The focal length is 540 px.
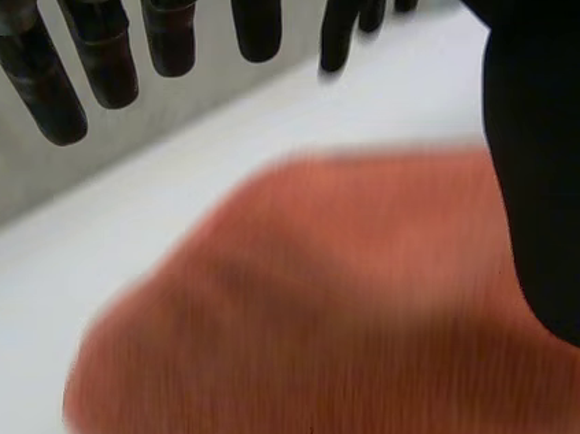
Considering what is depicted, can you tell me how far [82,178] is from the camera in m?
0.67

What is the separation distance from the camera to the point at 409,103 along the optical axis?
1.622 ft

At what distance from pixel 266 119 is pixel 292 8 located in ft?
0.96

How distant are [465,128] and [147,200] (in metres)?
0.29

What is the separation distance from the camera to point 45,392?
0.922 feet

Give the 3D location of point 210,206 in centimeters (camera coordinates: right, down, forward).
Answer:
(-6.4, -0.8, 43.6)

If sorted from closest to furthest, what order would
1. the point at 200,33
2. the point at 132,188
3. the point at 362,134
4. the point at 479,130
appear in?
the point at 479,130
the point at 362,134
the point at 132,188
the point at 200,33

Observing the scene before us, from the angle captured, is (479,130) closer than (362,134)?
Yes

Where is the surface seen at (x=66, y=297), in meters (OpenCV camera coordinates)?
(-0.160, 0.058, 0.376)

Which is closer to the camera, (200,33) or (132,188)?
(132,188)

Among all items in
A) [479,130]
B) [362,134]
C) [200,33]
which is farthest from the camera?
[200,33]

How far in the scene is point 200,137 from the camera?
2.175 ft

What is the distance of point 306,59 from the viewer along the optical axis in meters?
0.86

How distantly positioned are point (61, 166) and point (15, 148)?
5.4 centimetres

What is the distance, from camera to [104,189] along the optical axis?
0.60 metres

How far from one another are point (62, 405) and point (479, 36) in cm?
56.8

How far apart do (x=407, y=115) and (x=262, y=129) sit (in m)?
0.18

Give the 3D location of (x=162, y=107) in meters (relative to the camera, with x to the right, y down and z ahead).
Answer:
(-0.170, -0.146, 0.725)

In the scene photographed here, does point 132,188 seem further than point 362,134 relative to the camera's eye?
Yes

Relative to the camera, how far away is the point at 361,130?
47.3cm

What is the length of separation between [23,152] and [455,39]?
0.52 metres

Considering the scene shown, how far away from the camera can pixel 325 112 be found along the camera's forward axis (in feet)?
1.83

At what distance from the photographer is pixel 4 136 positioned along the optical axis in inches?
24.09
